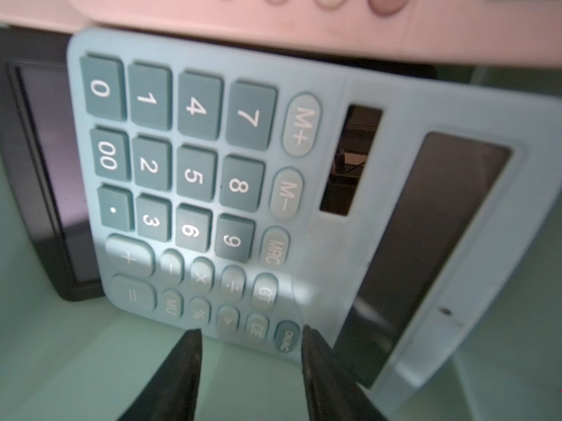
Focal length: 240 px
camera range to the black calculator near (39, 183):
0.090 m.
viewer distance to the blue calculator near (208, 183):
0.081 m.
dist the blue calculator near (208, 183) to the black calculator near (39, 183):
0.079 m.
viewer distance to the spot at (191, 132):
0.075 m.
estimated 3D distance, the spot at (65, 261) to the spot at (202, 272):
0.075 m.
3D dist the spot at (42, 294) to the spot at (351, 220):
0.149 m.
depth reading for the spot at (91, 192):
0.087 m.
